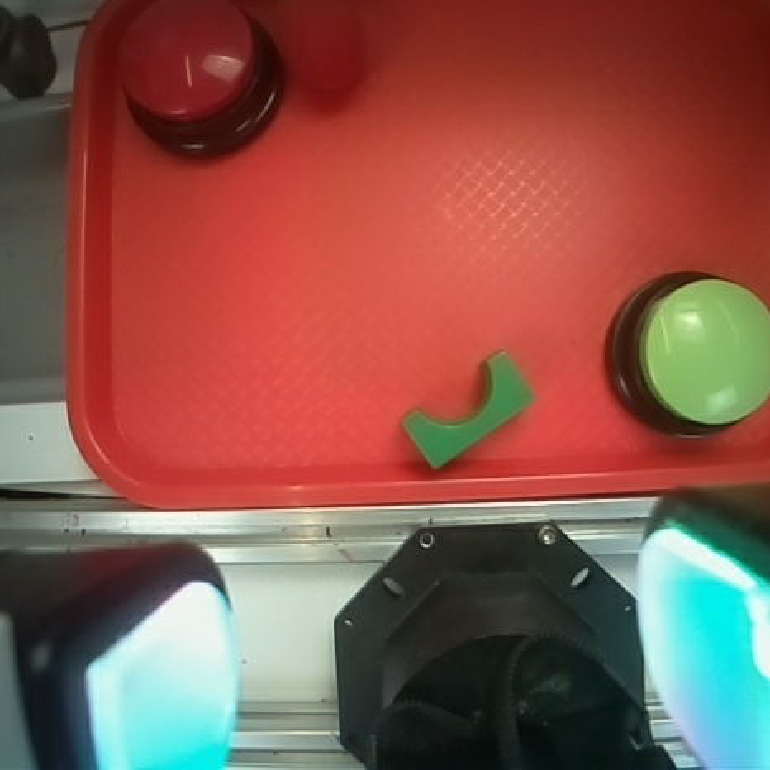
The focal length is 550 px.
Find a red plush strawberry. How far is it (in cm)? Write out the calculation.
Position in the image: (321, 35)
Endpoints: (283, 55), (361, 23)
Apparent span = sqrt((361 - 283)^2 + (55 - 23)^2) = 84 px
Real span ≈ 4.4 cm
Distance from the camera = focal length * real span / apparent span = 550 * 4.4 / 84 = 28.8 cm
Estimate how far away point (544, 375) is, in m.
0.292
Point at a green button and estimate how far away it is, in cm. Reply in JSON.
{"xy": [708, 351], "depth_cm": 26.2}
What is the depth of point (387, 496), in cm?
27.2
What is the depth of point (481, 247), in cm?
29.5
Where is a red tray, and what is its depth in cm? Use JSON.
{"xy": [435, 177], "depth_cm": 29.6}
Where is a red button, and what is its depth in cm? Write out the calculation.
Position in the image: (194, 68)
Endpoints: (138, 15), (257, 134)
Apparent span = sqrt((257 - 138)^2 + (134 - 15)^2) = 168 px
Real span ≈ 8.5 cm
Distance from the camera = focal length * real span / apparent span = 550 * 8.5 / 168 = 27.8 cm
